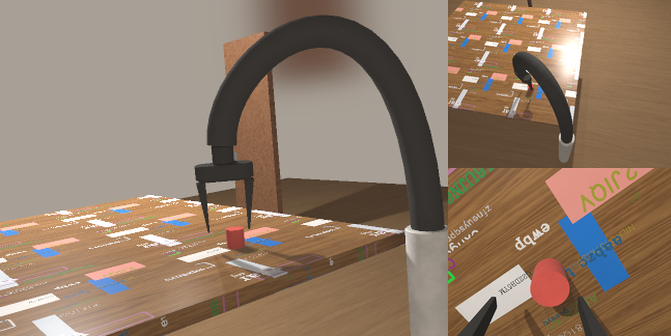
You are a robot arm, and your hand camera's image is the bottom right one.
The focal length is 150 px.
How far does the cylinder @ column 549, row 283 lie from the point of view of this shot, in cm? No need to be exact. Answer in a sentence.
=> The cylinder @ column 549, row 283 sits 15 centimeters from the camera.
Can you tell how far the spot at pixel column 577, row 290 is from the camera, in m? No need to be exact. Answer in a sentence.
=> Seen from the camera, the spot at pixel column 577, row 290 lies at a depth of 0.20 meters.
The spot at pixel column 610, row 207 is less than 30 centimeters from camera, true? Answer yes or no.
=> yes
